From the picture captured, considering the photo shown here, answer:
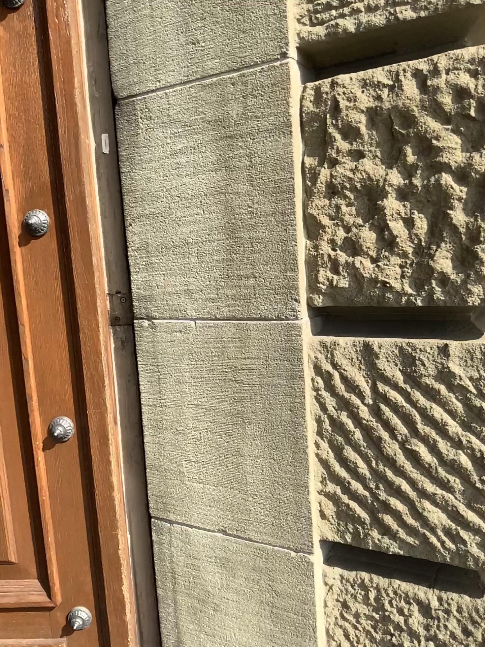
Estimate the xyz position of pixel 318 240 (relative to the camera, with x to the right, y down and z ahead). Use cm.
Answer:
(15, -15, 108)

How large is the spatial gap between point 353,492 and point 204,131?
0.82m

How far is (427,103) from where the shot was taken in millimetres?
950

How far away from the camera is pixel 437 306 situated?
3.28 ft

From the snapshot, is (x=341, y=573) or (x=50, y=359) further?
(x=50, y=359)

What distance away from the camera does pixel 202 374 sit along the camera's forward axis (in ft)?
4.05

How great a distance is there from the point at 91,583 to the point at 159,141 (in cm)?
113

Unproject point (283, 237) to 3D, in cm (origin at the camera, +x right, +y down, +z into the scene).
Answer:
(8, -16, 110)

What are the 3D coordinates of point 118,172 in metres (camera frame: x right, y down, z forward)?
(-0.29, -0.34, 1.28)

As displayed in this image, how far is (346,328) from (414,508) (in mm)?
377

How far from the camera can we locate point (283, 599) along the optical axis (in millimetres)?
1213

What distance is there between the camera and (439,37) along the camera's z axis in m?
1.00

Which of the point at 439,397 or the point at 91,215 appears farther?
the point at 91,215

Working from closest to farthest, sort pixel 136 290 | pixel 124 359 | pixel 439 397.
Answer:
pixel 439 397 → pixel 136 290 → pixel 124 359

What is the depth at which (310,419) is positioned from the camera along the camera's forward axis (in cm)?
114

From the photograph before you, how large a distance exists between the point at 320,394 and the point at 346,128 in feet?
1.73

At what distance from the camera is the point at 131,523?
1422mm

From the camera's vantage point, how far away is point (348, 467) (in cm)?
112

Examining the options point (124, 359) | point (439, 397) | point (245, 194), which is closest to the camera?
point (439, 397)

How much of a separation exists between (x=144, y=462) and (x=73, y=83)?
36.6 inches

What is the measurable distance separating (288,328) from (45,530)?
2.81ft

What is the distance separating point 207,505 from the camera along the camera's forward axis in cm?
128

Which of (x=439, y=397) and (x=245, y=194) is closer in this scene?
(x=439, y=397)
